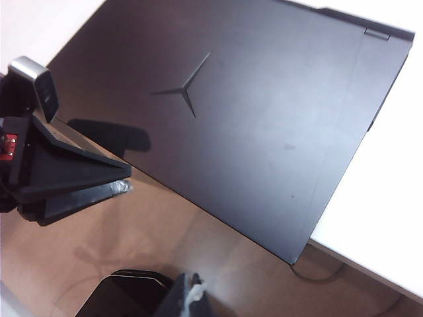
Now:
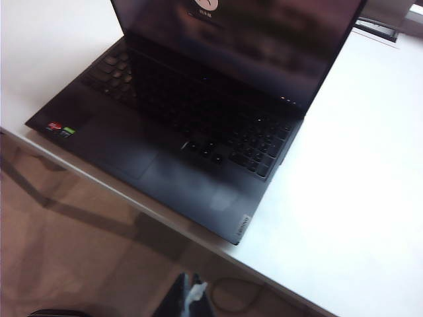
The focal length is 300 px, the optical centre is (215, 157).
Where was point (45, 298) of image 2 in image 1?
[124, 258]
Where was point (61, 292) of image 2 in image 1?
[139, 253]
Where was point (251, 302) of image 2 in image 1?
[336, 270]
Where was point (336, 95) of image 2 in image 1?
out of view
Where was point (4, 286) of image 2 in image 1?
[87, 248]
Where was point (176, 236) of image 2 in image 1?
hidden
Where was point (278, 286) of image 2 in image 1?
[387, 283]
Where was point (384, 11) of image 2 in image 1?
out of view
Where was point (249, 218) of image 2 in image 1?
[336, 183]
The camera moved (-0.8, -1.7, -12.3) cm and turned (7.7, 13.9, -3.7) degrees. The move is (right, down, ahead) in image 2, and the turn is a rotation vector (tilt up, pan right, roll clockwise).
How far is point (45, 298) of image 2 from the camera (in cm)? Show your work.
Same point in image 1: (124, 258)
Lens distortion: small
Without the rotation = (124, 258) rotated by (-7.7, -13.9, 3.7) degrees = (18, 311)
Shift in x = 18 − 45 = -27 px
Pixels from centre = 18 − 215 = -197 px
Depth = (focal length × move right − pixels from centre × move ahead) / shift = (300 × (-0.8) − (-197) × (-12.3)) / (-27) = (-240 − 2423.1) / (-27) = -2663.1 / (-27) = 98.6 cm
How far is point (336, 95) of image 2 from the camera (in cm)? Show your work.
Same point in image 1: out of view, so can't triangulate
Depth by eye ≈ 54.3 cm
